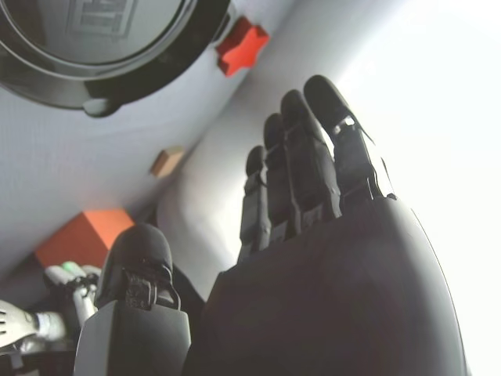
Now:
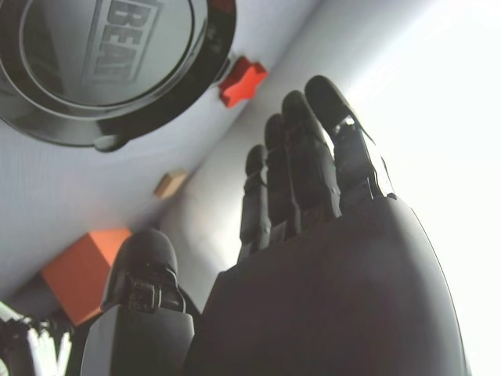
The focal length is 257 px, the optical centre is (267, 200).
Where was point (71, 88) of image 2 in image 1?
[56, 41]
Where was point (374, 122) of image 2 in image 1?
[381, 93]
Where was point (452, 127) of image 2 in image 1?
[463, 97]
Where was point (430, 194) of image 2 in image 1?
[436, 170]
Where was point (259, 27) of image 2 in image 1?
out of view
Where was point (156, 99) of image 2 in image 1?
[150, 61]
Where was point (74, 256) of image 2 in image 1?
[69, 236]
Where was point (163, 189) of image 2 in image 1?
[160, 168]
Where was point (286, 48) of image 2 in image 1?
[288, 12]
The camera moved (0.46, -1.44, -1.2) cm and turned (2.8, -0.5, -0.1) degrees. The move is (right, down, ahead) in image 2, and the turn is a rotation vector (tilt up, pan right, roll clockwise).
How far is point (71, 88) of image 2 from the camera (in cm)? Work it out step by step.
Match in image 1: (56, 41)
Lens distortion: too large to triangulate
Depth by eye ≈ 16.7 cm
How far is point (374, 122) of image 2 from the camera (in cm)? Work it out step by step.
Match in image 1: (381, 93)
Lens distortion: small
With the camera's turn undone = (381, 93) rotated by (-2.8, 0.5, 0.1) degrees = (382, 107)
Parallax in y = 107 − 122 = -15 px
Pixels from centre = 107 − 200 = -93 px
Depth = (focal length × move down − pixels from centre × move ahead) / parallax = (257 × (-1.44) − (-93) × (-1.2)) / (-15) = (-370.08 − 111.6) / (-15) = -481.68 / (-15) = 32.1 cm
